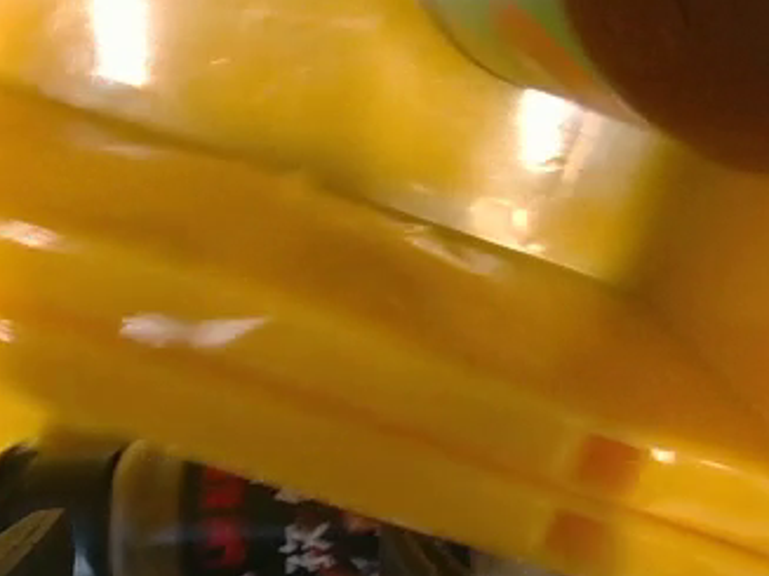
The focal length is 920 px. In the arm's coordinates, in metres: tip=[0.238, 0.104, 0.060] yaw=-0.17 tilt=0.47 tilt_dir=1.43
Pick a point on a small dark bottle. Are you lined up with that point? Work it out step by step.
Small dark bottle: pixel (217, 560)
Spot straight below the gripper: (227, 503)
Offset right in the image ≈ -0.001 m
Offset up in the image ≈ -0.009 m
Image right, in the arm's axes = (cos(yaw), sin(yaw)) = (cos(-0.17), sin(-0.17)) = (0.986, -0.169)
Image up, in the arm's axes = (-sin(yaw), cos(yaw)) = (0.169, 0.986)
Move = offset right × image right + offset up × image up = -0.001 × (0.986, -0.169) + (-0.009) × (0.169, 0.986) = (-0.003, -0.009) m
Goal = tip + move = (0.238, 0.104) + (-0.003, -0.009) = (0.235, 0.095) m
Length of the move = √((-0.003)² + (-0.009)²) = 0.009 m
Lined up (within 0.02 m)? 0.009 < 0.02, so yes
